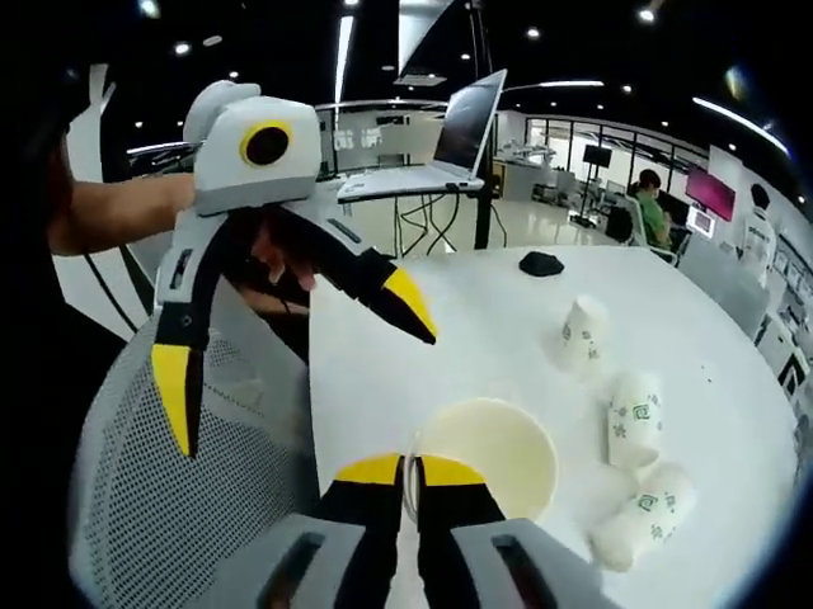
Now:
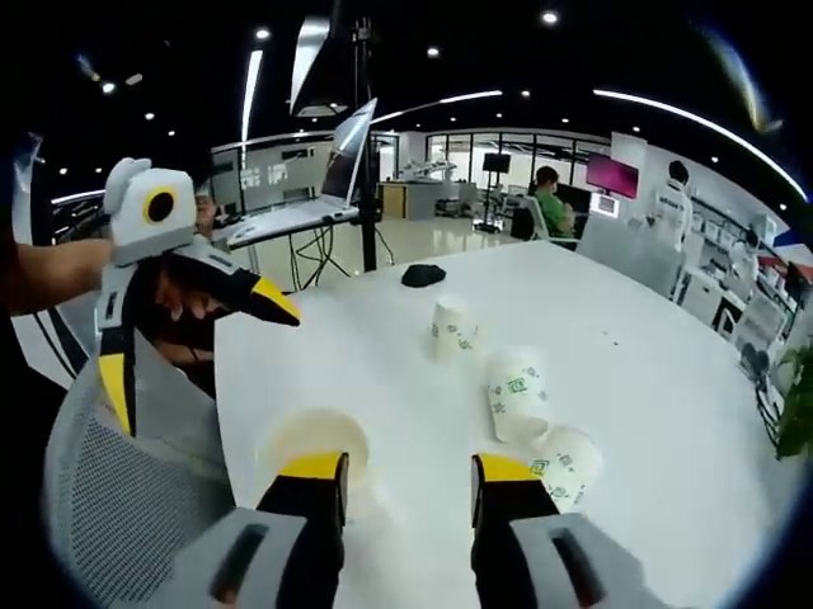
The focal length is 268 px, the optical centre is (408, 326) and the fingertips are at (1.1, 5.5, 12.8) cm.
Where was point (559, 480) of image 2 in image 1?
[661, 520]
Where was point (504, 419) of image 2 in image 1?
[622, 444]
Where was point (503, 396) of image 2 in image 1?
[626, 420]
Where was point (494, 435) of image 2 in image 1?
[607, 458]
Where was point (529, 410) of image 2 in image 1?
[647, 440]
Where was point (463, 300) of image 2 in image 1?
[601, 306]
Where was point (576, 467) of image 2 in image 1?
[676, 509]
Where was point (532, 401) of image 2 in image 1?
[651, 431]
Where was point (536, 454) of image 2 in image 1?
[637, 486]
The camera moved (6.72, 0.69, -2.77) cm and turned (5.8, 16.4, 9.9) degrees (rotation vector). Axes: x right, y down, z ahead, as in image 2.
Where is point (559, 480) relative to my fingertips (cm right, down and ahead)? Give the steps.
Match in image 1: (661, 520)
Lens distortion: too large to triangulate
Depth ≈ 15.3 cm
Right of the camera ≈ 11.3 cm
Down from the camera ≈ 11.5 cm
From the fingertips = (right, down, depth) - fingertips = (11.3, 11.5, 15.3) - (1.1, 5.5, 12.8) = (10.2, 6.0, 2.5) cm
Would the fingertips close on that exact spot? no
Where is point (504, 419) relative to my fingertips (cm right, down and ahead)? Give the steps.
Match in image 1: (622, 444)
Lens distortion: too large to triangulate
Depth ≈ 23.2 cm
Right of the camera ≈ 9.2 cm
Down from the camera ≈ 8.8 cm
From the fingertips = (right, down, depth) - fingertips = (9.2, 8.8, 23.2) - (1.1, 5.5, 12.8) = (8.1, 3.3, 10.4) cm
Would the fingertips close on that exact spot? no
